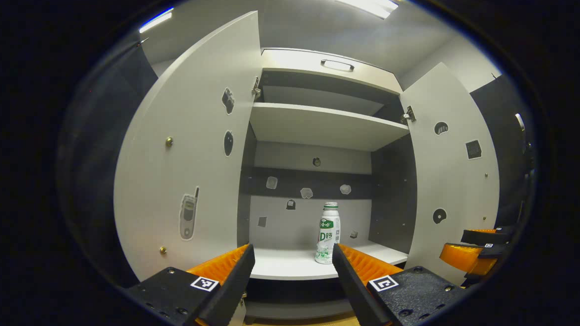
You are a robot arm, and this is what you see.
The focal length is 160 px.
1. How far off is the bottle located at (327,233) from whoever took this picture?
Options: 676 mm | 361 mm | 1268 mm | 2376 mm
361 mm
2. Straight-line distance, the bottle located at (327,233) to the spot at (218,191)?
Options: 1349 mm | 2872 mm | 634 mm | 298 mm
298 mm
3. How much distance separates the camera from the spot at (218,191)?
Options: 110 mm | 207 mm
207 mm
